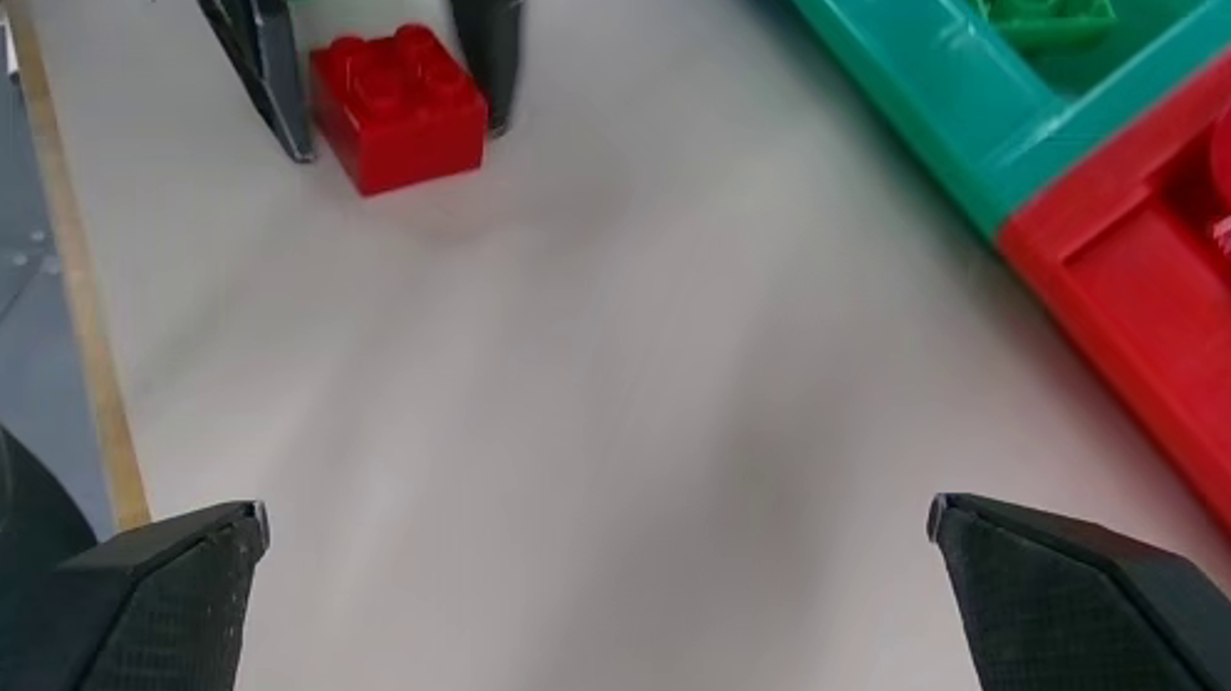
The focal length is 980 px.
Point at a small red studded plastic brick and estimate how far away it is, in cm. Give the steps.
Pixel: (404, 117)
Edges: (318, 125), (477, 86)
Span in the image = sqrt((477 - 318)**2 + (125 - 86)**2) = 164 px
True span ~ 4.0 cm
Distance = focal length * true span / span in the image = 980 * 4.0 / 164 = 23.9 cm
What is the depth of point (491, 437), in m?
0.20
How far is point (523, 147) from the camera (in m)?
0.25
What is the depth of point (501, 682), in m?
0.18
